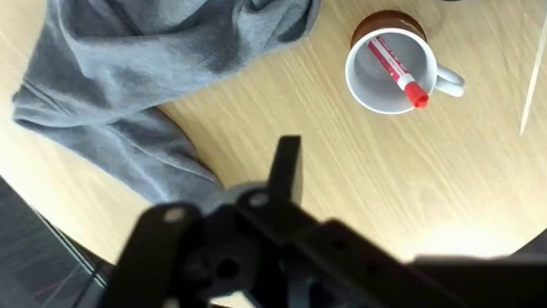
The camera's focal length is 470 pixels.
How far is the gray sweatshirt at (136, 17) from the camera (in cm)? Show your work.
Physical size ≈ 27.7 cm
Edges: (46, 2), (292, 43)
Size in the image = √((292 − 46)² + (43 − 2)²) = 249 px
Depth = focal length × physical size ÷ size in the image = 470 × 27.7 ÷ 249 = 52.3 cm
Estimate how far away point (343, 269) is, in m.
0.085
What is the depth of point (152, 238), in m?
0.100
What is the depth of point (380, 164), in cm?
62.9
